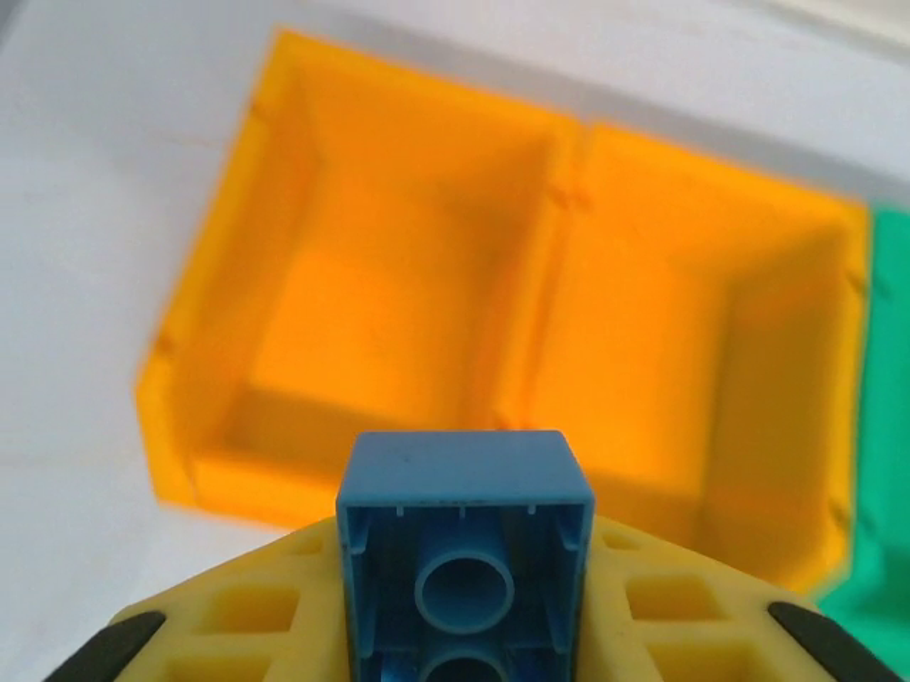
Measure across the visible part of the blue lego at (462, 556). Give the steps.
True size ~ 2.9 cm
Opposite edges: (343, 556), (585, 556)
Apparent size = 585 - 343 = 242 px
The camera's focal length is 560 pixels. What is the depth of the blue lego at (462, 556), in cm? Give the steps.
Depth = focal length * true size / apparent size = 560 * 2.9 / 242 = 6.7 cm
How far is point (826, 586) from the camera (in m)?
0.194
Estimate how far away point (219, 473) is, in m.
0.202
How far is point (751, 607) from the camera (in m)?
0.062
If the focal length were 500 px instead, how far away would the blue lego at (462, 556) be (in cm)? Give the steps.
Depth = focal length * true size / apparent size = 500 * 2.9 / 242 = 6.0 cm
